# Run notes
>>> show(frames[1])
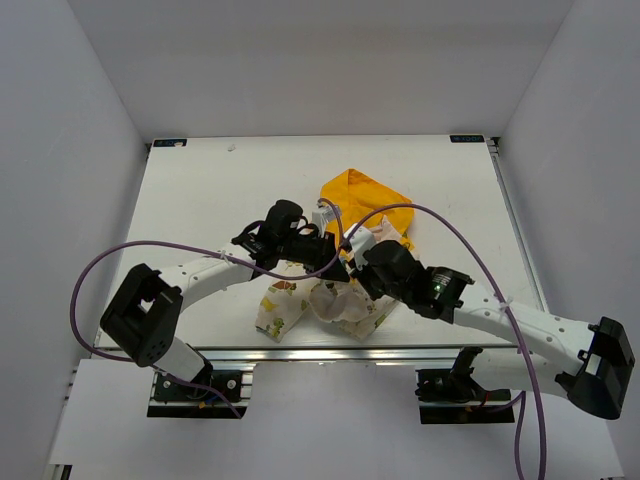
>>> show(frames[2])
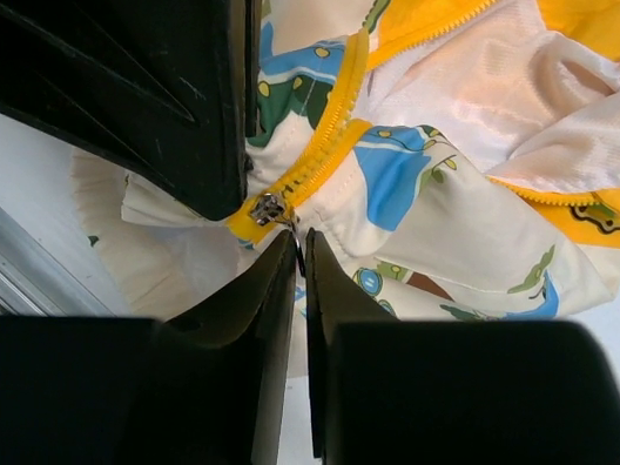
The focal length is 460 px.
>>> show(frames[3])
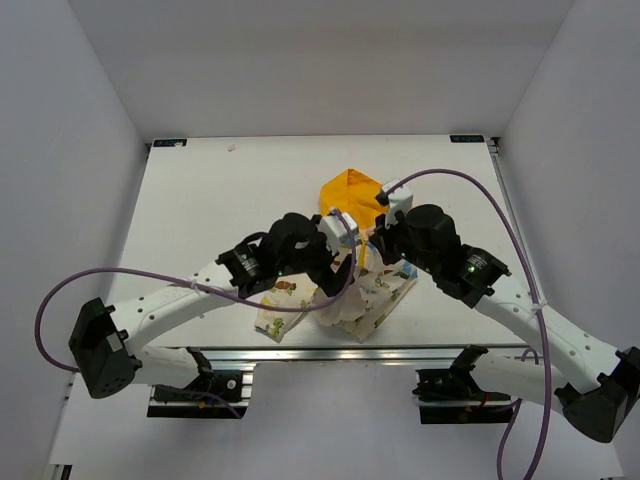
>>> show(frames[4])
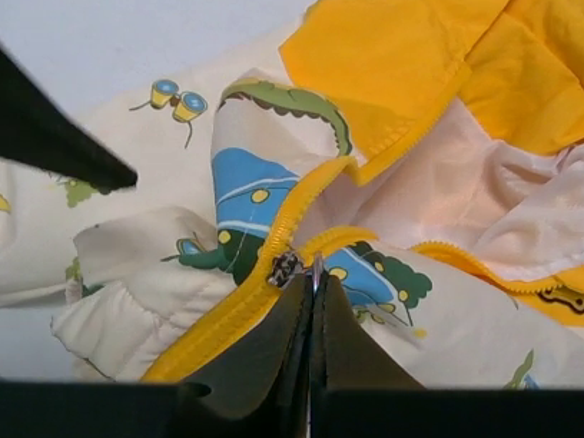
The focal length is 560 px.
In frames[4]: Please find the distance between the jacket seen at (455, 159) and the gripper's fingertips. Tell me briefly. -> Roughly 10.0 inches.
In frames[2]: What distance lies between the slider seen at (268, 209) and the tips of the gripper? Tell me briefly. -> I estimate 0.7 inches.
